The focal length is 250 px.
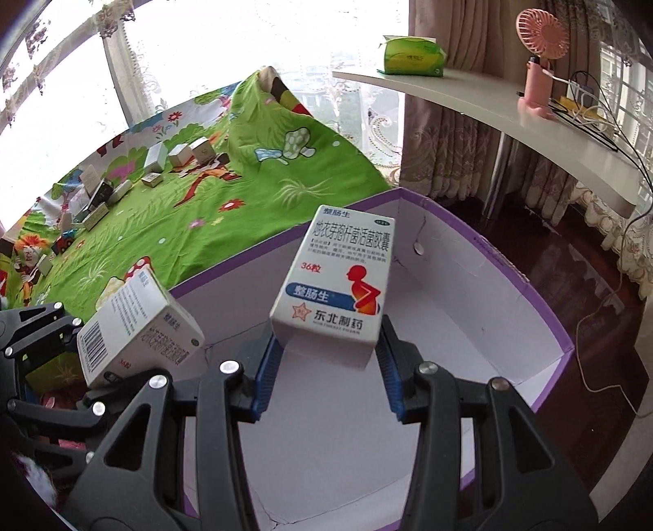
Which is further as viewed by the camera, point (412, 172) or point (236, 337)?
point (412, 172)

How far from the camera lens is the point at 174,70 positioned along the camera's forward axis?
482 millimetres

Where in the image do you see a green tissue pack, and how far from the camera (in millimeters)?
(412,55), 368 millimeters

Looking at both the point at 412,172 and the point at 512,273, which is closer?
the point at 512,273

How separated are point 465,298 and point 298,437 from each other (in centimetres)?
22.6

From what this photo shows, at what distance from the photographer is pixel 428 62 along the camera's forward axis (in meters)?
0.375

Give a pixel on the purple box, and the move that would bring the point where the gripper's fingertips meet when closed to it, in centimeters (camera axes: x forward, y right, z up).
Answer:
[531,286], offset (2.8, 16.4, 1.0)

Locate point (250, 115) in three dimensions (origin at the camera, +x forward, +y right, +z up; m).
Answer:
(0.411, -0.152, 0.264)

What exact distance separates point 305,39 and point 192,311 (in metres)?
0.765

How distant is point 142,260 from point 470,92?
54.2 cm

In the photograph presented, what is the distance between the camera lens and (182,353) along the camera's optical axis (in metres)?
0.109

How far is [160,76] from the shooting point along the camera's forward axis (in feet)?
1.550

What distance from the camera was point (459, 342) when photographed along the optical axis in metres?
0.248

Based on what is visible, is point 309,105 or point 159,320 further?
point 309,105

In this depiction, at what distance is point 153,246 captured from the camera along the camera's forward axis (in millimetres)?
272

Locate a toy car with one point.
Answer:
(65,241)

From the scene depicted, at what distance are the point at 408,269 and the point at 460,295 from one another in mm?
91

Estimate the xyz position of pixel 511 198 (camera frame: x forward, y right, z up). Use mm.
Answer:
(1133, 1032, 318)

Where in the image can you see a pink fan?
(541,53)

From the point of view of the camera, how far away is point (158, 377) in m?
0.065

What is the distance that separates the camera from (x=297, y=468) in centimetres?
17.7

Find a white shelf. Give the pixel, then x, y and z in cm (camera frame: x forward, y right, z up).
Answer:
[510,127], at (20.1, 20.3, 14.3)
